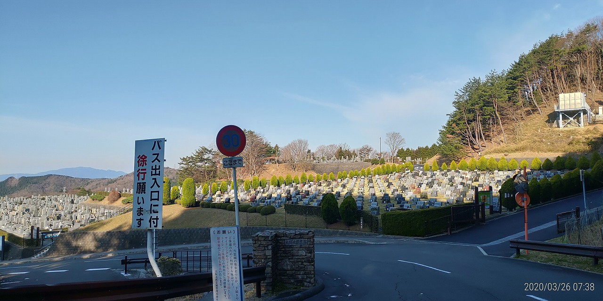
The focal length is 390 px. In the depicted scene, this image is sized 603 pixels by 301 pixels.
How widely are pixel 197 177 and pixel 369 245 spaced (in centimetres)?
5836

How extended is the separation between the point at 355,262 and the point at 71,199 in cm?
6077

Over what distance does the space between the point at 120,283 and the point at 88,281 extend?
499 millimetres

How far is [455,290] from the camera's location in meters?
8.48

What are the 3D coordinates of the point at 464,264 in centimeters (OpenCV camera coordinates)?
(511, 357, 1213)

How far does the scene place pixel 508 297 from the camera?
7758 millimetres

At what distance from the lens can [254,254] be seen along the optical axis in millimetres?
8391

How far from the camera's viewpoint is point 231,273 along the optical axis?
6352 mm

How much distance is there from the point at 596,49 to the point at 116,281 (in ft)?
276

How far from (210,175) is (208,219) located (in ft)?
136

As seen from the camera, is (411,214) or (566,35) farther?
(566,35)

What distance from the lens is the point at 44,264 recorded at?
86.0 feet

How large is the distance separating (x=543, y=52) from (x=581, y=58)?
5834 mm

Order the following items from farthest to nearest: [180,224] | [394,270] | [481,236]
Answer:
[180,224], [481,236], [394,270]

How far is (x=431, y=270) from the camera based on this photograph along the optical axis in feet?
37.1

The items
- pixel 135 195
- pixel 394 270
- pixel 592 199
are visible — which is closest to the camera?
pixel 135 195

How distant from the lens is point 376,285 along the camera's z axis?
31.0ft

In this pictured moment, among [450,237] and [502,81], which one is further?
[502,81]

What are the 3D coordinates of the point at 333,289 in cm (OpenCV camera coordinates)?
(75, 326, 904)

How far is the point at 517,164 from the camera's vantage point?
155 feet

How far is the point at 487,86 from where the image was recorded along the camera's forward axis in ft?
204

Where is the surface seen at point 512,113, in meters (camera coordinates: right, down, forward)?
(37.21, -6.60, 68.31)

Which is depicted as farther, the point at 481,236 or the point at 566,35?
the point at 566,35
